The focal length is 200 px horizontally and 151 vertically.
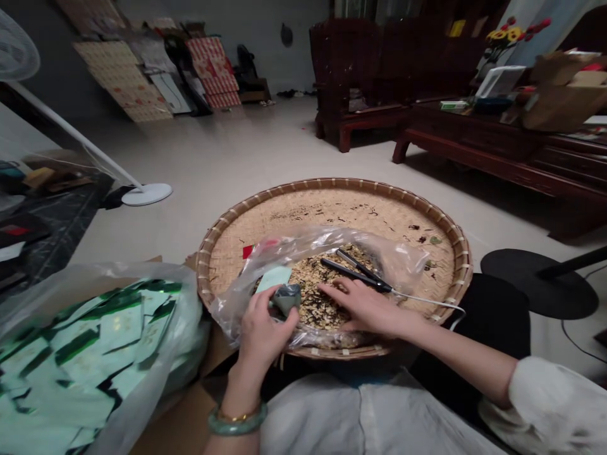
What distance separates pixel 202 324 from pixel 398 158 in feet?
6.323

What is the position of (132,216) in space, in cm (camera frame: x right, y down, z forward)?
(-126.1, -11.2, 156.7)

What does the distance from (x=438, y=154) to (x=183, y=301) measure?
1.934 m

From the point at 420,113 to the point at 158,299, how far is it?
1.936 m

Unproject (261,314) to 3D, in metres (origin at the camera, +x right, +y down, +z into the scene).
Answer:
(-0.061, 0.172, 0.301)

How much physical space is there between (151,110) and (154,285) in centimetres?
478.1

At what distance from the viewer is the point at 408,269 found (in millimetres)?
336

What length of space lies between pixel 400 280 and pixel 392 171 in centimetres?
167.1

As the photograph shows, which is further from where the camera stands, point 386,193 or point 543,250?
point 543,250

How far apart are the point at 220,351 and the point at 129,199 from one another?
1.817 metres

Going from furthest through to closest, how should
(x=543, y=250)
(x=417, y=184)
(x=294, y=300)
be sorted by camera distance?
(x=417, y=184)
(x=543, y=250)
(x=294, y=300)

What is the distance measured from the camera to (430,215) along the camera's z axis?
0.554 meters

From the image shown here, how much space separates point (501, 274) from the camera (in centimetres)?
86.0

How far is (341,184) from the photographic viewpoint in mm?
729

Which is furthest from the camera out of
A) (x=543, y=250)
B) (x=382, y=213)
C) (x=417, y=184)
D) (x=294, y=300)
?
(x=417, y=184)

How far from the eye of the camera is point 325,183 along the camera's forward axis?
0.742 m

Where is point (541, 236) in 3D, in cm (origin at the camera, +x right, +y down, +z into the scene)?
(134.9, 6.7, 100.7)

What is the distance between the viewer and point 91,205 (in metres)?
1.637

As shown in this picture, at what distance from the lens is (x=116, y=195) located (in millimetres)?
1746

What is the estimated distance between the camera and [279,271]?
0.462 metres

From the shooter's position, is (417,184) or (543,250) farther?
(417,184)

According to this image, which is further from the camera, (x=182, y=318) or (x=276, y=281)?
(x=276, y=281)

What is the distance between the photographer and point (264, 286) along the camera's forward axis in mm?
432
